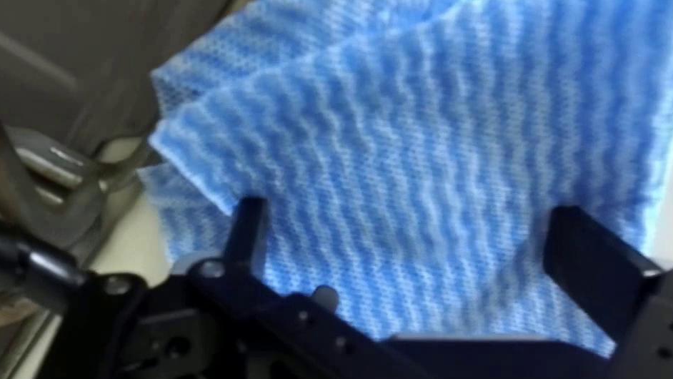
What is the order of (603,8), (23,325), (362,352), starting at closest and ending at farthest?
(362,352) < (603,8) < (23,325)

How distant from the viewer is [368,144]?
0.137m

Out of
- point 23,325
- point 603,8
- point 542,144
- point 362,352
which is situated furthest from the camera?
point 23,325

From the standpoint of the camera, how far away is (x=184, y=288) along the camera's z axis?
0.115m

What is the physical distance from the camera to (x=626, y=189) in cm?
14.2

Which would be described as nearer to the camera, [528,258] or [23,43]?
[23,43]

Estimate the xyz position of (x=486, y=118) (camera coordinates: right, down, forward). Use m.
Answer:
(0.038, -0.018, 0.134)

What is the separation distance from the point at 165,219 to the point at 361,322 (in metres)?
0.068

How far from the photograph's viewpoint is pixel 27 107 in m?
0.144

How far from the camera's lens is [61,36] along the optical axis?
135mm

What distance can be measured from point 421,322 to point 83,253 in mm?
109

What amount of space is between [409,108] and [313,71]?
26 mm

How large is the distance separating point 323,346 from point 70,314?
50 mm

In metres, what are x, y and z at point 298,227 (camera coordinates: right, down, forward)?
(-0.011, 0.011, 0.151)

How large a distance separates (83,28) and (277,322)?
96mm

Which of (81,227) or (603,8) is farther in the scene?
(81,227)

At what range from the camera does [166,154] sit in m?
0.136

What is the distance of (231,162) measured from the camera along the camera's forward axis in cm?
14.0

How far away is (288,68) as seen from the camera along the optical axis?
4.89 inches

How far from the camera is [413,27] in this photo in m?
0.119

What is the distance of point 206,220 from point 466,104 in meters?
0.080

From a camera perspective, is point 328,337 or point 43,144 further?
point 43,144

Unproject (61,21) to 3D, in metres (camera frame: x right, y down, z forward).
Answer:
(-0.073, -0.044, 0.133)
